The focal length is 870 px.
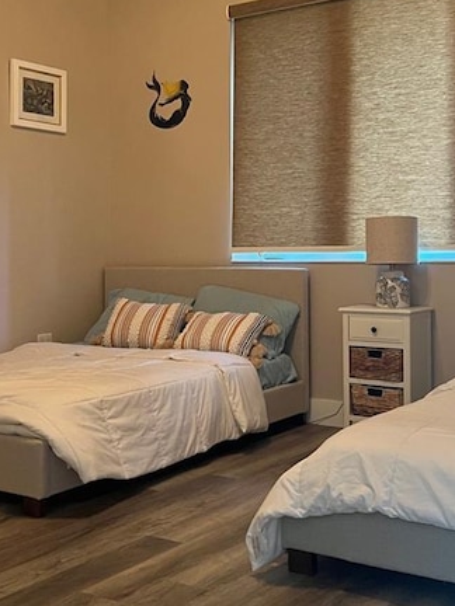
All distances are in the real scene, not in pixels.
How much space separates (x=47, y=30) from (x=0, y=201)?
1142 mm

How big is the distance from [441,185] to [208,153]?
150 centimetres

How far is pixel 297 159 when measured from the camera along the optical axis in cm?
493

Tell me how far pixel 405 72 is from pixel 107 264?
2311mm

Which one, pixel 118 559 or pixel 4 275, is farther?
pixel 4 275

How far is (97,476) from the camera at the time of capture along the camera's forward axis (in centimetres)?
327

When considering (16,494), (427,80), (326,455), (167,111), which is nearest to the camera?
(326,455)

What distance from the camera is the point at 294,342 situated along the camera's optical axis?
4.89m

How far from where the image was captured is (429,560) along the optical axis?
7.83 ft

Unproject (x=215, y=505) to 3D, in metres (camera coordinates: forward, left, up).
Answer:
(3.38, 0.05, -0.77)

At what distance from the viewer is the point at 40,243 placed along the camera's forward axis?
521cm

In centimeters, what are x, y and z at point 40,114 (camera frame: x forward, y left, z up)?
(516, 113, 114)

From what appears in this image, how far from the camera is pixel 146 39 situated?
18.0ft

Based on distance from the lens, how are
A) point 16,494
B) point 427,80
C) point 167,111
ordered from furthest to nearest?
1. point 167,111
2. point 427,80
3. point 16,494

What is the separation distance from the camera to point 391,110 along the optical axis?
4595 millimetres

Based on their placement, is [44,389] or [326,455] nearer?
[326,455]

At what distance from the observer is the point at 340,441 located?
8.50 ft

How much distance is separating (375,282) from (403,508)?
2.37 metres

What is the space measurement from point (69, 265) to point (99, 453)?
230 centimetres

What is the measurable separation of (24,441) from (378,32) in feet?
9.41

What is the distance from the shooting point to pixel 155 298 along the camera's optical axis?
5219mm

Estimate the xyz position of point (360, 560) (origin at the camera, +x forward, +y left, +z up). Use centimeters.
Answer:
(250, -37, -72)
